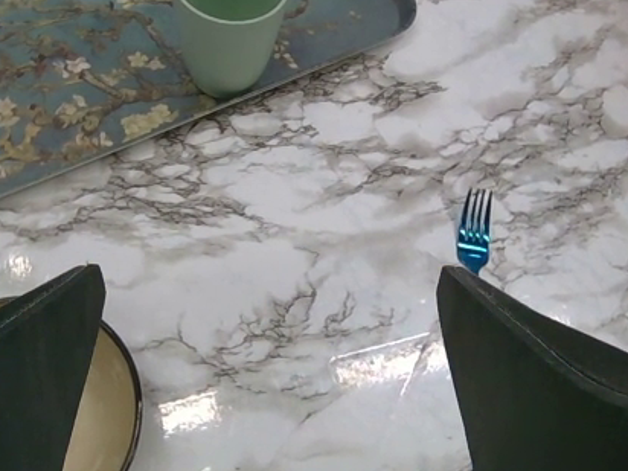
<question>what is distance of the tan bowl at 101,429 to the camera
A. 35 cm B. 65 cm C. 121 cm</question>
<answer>A</answer>
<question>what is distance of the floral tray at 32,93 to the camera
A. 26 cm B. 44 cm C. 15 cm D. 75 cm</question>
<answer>B</answer>
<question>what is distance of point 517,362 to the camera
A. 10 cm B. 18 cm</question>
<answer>A</answer>
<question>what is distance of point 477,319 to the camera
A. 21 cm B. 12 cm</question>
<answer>B</answer>
